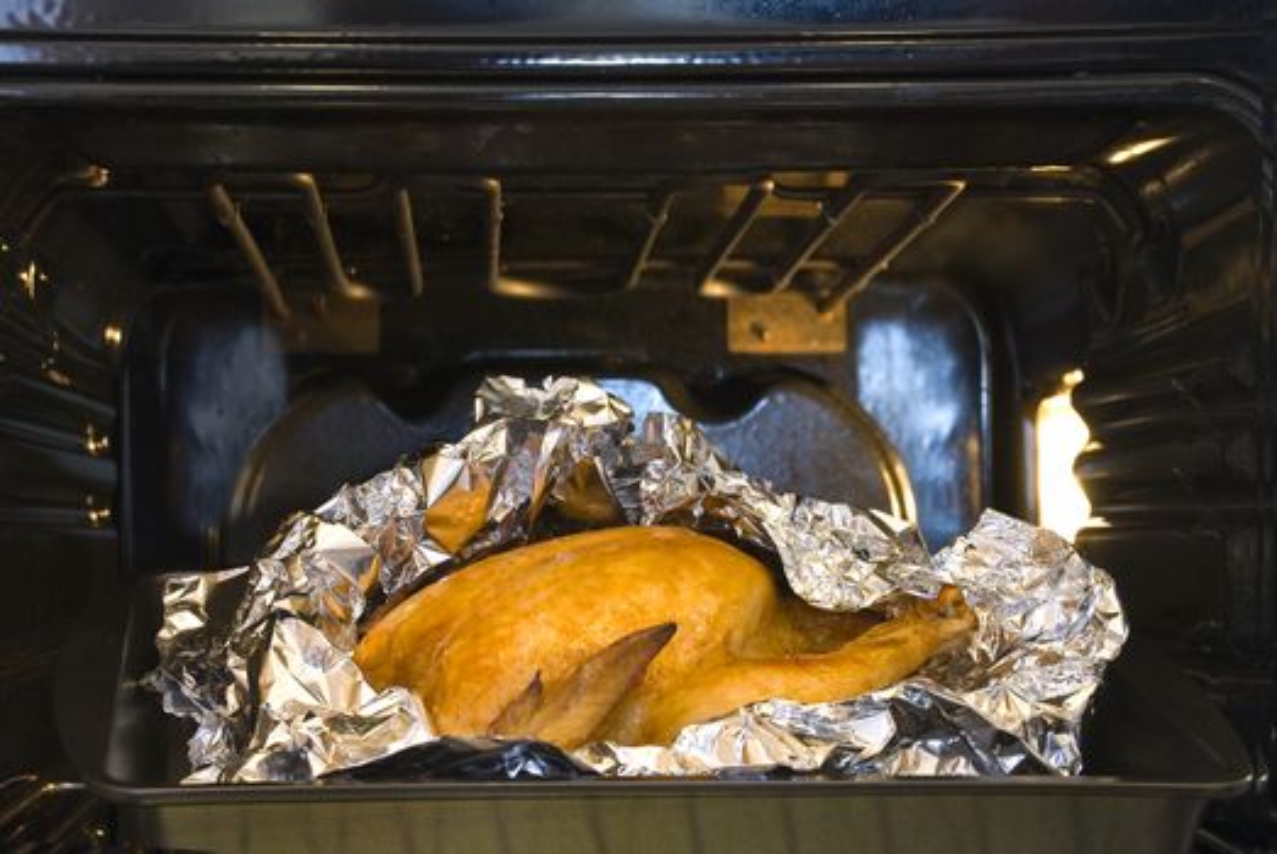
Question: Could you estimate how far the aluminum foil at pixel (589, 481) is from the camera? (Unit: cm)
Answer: approx. 90.2 cm

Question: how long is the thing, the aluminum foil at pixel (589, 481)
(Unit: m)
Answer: approx. 0.360 m

